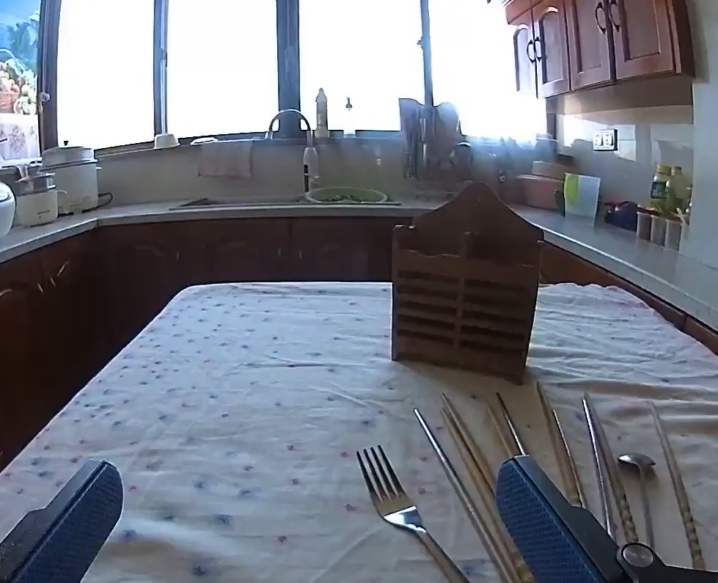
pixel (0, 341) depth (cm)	89
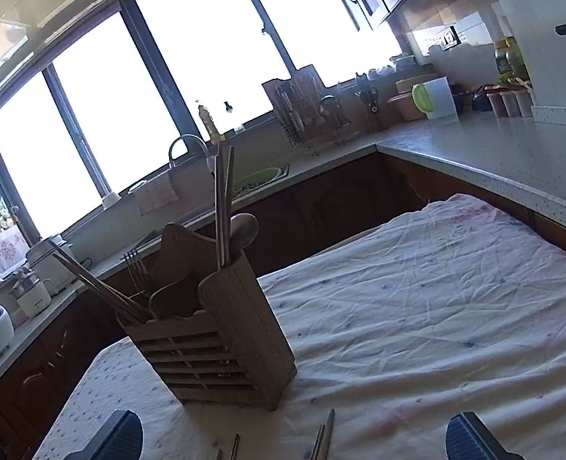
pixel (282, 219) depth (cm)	139
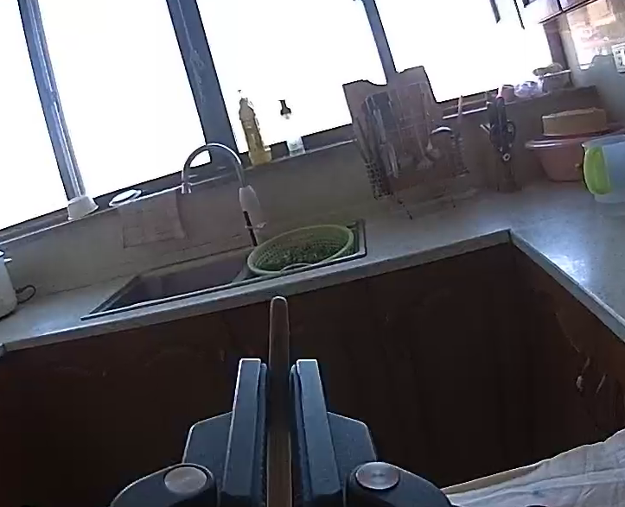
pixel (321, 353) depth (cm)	129
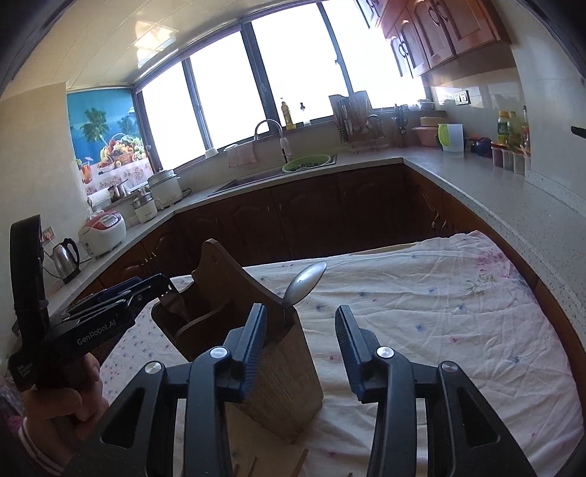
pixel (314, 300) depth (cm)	35
